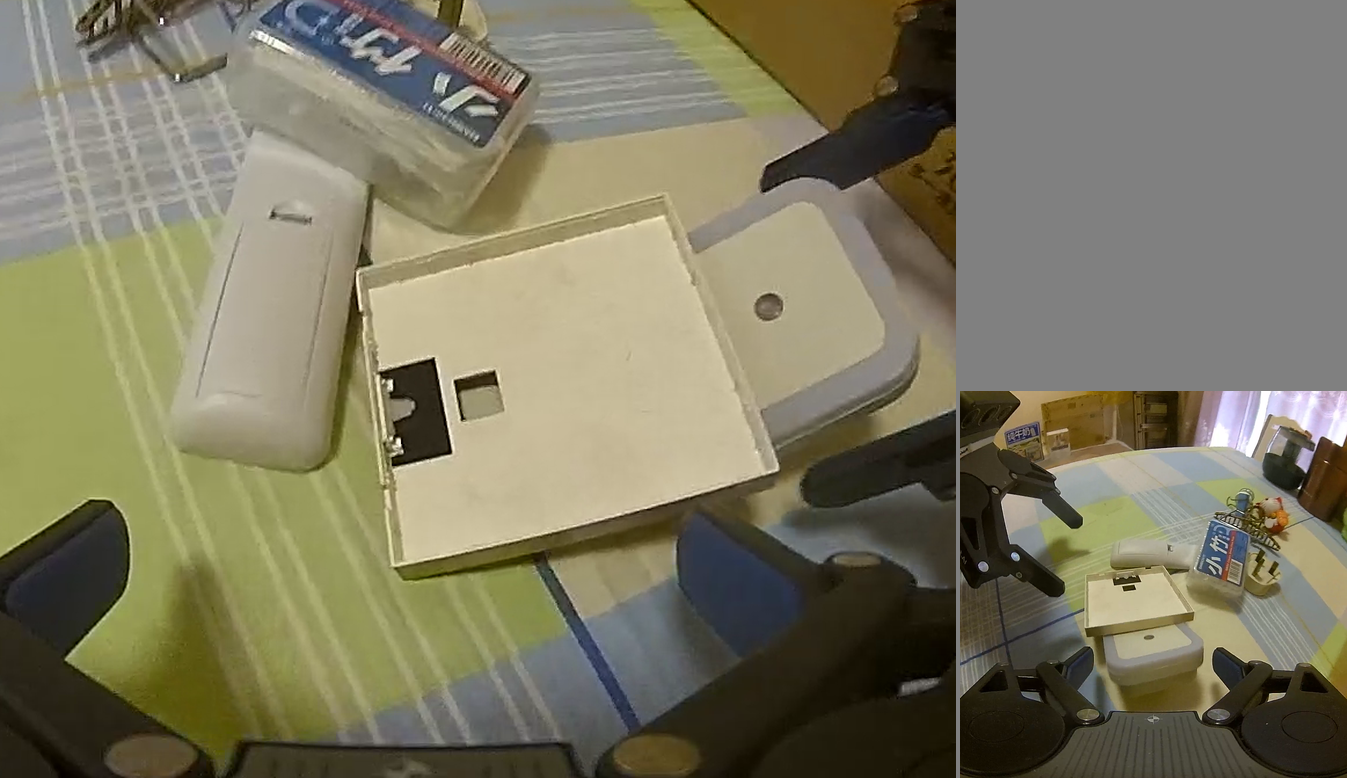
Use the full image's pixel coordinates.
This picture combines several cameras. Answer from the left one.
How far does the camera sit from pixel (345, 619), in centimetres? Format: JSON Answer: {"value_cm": 18.5}
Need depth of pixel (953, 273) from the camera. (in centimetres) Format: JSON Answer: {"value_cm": 29.8}
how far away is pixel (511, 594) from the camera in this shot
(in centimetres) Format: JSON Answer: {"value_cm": 19.7}
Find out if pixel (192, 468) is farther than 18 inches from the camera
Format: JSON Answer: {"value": false}
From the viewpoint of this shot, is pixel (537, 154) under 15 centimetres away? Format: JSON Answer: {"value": false}
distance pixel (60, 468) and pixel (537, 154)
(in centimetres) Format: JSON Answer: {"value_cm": 18.2}
